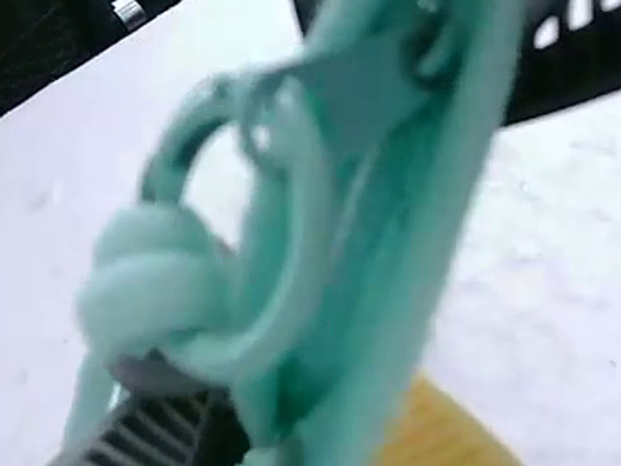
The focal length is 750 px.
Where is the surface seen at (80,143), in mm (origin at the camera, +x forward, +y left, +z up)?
(513, 158, 61)

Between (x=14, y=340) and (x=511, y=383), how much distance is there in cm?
25.2

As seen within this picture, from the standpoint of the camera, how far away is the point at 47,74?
0.734 meters

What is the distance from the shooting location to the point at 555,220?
370mm

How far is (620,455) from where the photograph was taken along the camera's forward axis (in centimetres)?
28.1

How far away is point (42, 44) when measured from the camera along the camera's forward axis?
28.32 inches

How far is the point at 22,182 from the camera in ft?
1.643

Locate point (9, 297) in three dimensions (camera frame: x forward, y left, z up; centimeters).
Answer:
(42.2, 16.9, -3.6)

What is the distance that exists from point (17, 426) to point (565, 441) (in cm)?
24.3

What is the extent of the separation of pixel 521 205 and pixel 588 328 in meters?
0.083

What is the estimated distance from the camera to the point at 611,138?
1.317 feet

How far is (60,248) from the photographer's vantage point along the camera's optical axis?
0.441 metres

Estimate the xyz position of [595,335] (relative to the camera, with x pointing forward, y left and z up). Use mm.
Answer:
(319, -119, -43)

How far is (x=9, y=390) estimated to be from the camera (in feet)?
1.221

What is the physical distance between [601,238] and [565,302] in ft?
0.136

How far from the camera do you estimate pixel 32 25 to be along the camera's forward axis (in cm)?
70.3
